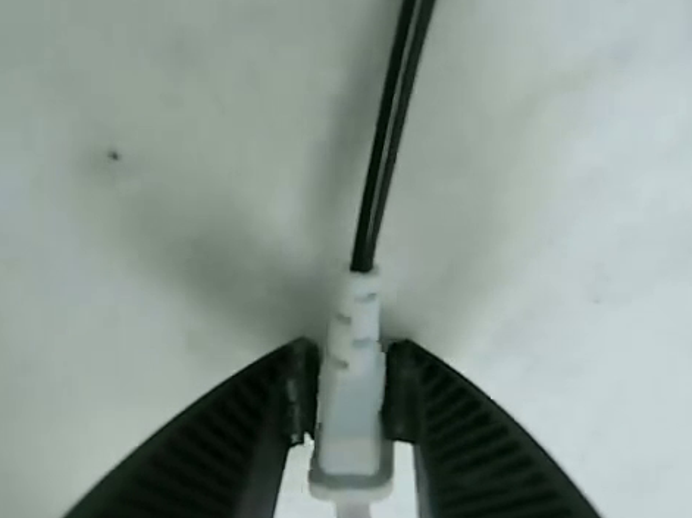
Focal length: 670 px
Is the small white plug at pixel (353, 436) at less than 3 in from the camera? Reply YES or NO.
NO
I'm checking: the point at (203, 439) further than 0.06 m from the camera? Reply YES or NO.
YES
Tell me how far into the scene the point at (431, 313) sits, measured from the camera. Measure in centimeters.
About 11.9 cm.
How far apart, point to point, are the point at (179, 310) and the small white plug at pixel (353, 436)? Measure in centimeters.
3.9 cm
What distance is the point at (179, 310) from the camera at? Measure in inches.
The point at (179, 310) sits about 4.8 in away.
